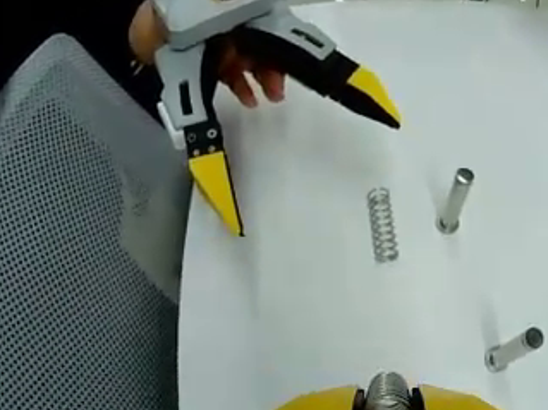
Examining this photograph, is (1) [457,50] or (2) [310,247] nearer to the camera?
(2) [310,247]

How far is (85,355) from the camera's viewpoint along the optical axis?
20.5 centimetres

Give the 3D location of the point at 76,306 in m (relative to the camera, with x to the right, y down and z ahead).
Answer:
(-0.138, 0.062, 0.214)

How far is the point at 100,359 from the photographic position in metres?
0.21

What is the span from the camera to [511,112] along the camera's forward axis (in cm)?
29.3

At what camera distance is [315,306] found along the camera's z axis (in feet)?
0.75

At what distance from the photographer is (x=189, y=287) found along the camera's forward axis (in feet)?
0.85

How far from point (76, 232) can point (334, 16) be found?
407 mm

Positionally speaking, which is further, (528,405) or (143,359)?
(143,359)

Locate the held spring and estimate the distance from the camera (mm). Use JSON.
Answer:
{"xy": [389, 400], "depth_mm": 102}

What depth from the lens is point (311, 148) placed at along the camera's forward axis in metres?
0.31

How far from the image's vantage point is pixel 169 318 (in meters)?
0.28

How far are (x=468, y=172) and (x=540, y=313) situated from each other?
11.1cm

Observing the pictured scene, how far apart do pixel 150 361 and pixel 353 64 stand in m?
0.26

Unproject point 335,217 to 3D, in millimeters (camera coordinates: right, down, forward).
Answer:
(45, 9, 264)

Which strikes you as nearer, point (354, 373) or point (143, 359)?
point (354, 373)

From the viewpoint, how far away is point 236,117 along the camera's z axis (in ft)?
1.16

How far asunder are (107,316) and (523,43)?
0.54 meters
